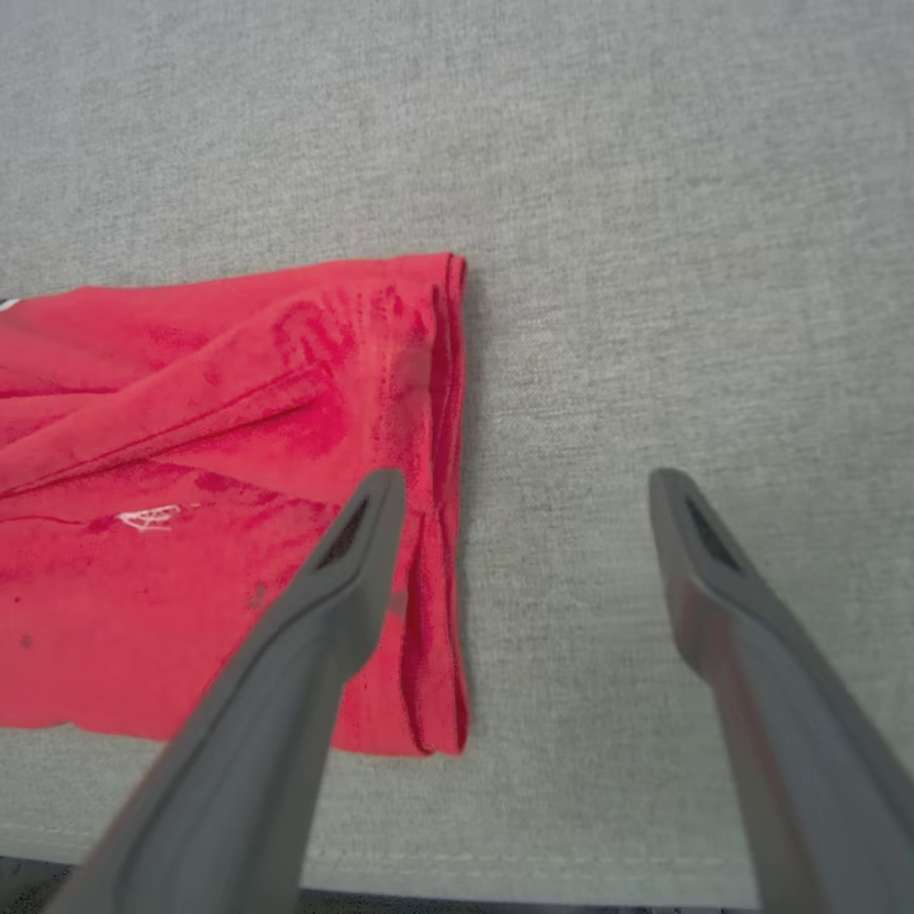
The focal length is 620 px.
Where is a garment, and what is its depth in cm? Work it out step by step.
Pixel: (33, 480)
Edges: (88, 288), (88, 729)
Apparent span = 729 - 288 = 441 px
Actual span ≈ 12.4 cm
Distance from the camera = focal length * actual span / apparent span = 620 * 12.4 / 441 = 17.4 cm
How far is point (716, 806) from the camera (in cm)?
13.5
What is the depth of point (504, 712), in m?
0.147
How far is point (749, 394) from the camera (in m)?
0.146
